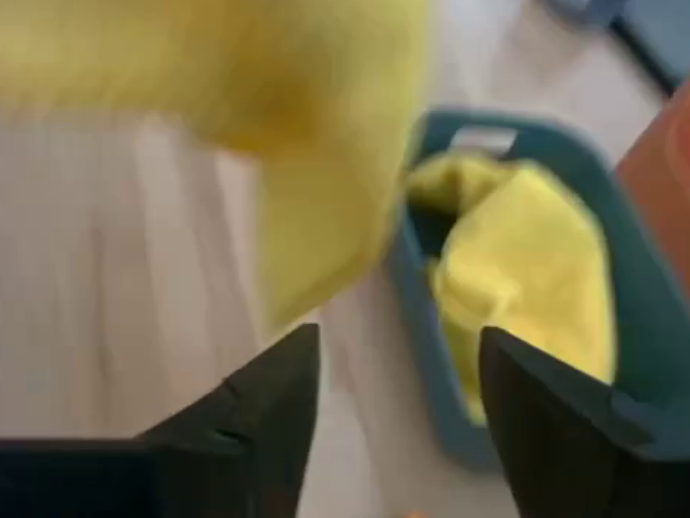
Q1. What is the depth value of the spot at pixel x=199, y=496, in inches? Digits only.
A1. 1.7

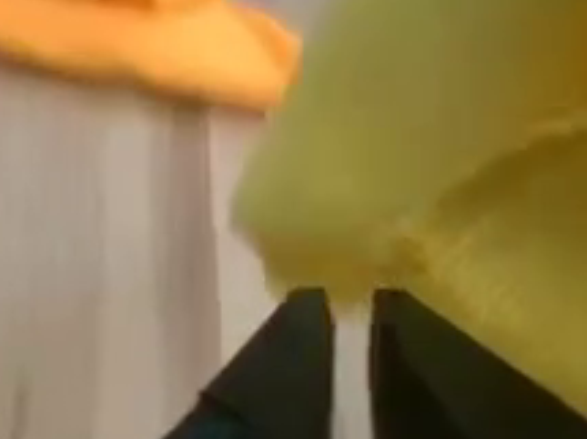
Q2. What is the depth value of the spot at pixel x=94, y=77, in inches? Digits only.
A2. 15.0

